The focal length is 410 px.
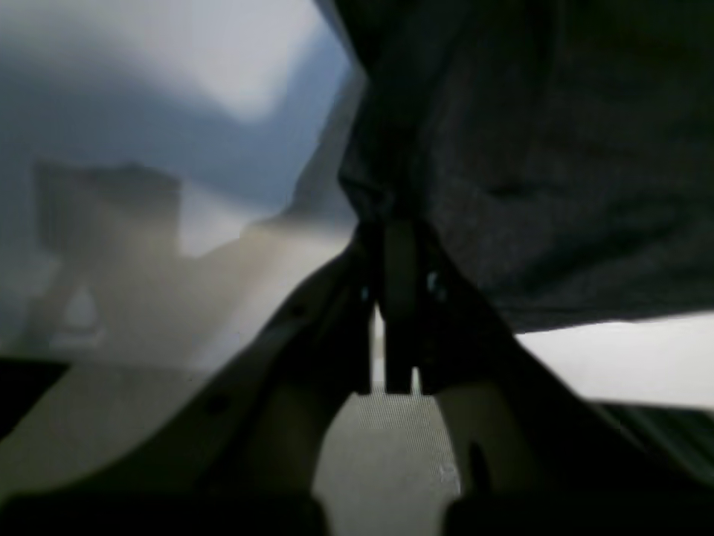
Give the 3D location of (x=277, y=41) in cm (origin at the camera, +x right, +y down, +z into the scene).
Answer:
(-3.0, -8.6, 15.7)

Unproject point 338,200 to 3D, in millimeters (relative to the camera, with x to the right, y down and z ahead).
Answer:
(-7, -29, 178)

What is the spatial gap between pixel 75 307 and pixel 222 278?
67 mm

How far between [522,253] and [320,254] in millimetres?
89

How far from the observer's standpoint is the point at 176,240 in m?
0.183

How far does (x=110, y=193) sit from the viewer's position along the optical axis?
0.175 meters

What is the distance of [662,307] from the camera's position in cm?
18.8

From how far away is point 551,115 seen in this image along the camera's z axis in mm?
151

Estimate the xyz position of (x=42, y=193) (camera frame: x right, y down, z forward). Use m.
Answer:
(-0.127, -0.030, 0.174)

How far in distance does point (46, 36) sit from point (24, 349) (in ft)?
0.446

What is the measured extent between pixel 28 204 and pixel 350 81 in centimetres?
14.1

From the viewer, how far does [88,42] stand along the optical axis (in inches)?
6.16

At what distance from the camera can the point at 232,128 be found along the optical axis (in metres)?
0.167

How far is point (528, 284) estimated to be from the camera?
6.82 inches

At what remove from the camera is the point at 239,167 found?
0.566ft

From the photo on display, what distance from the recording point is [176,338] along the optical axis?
19.9 centimetres

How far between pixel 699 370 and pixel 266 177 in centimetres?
25.7
